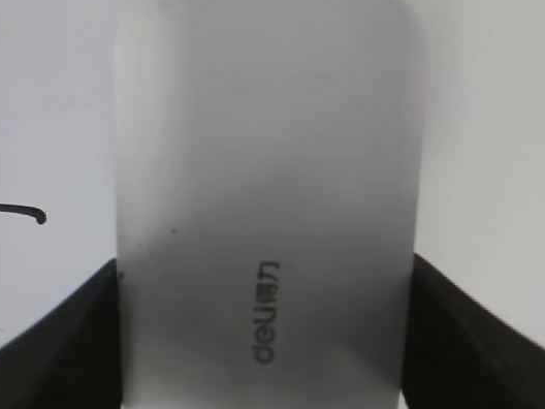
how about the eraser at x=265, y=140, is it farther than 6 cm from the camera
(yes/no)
yes
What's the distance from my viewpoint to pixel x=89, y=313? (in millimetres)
90 mm
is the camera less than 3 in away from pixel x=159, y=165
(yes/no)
no
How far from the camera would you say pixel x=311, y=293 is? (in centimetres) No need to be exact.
11 cm
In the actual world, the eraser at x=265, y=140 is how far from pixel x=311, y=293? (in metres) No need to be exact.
0.03 m
